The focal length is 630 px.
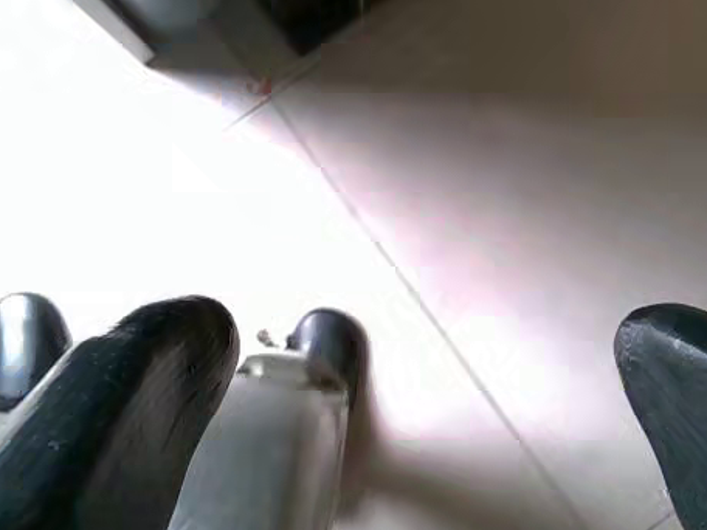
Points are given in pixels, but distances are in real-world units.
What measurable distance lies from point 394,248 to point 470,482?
242mm

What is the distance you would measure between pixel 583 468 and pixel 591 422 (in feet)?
0.151

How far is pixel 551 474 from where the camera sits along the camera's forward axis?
0.608m

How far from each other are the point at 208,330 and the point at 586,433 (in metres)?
0.593

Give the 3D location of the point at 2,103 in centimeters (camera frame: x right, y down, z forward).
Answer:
(-36.2, -16.7, 65.0)

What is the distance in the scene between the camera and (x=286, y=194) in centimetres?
63.5

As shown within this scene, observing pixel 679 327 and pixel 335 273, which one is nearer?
pixel 679 327

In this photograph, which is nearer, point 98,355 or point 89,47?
point 98,355

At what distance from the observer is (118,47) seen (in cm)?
64.4

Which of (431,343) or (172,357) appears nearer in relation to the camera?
(172,357)

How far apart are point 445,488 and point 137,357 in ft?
1.935

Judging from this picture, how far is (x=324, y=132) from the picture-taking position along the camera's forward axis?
63.4 centimetres

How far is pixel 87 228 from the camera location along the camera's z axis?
2.116 ft

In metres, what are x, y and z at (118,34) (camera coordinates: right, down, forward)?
(-0.217, -0.213, 0.579)

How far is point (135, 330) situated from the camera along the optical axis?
79mm

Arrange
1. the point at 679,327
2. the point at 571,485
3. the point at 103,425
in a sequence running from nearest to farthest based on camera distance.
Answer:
the point at 103,425, the point at 679,327, the point at 571,485

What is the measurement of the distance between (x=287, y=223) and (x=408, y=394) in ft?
0.686

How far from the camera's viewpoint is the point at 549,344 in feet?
2.018

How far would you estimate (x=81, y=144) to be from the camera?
0.646 meters

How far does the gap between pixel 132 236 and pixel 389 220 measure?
263mm

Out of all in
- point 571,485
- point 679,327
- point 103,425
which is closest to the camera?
point 103,425

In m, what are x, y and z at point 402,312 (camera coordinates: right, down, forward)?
(0.049, 0.047, 0.624)

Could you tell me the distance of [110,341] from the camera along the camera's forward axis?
0.249 ft
